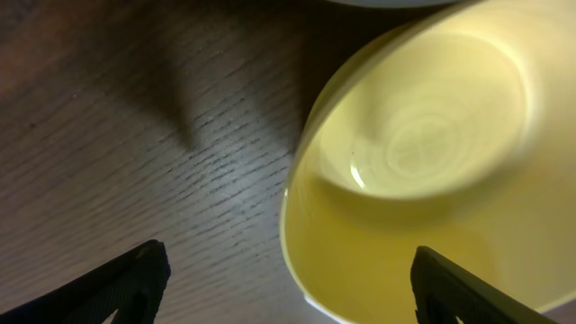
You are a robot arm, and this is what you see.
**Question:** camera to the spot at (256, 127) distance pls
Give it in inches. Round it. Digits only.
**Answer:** 4

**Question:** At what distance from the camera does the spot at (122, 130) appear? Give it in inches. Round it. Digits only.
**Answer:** 4

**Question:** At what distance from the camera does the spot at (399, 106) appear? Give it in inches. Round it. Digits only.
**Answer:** 4

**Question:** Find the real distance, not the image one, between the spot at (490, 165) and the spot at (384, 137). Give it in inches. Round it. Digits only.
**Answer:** 2

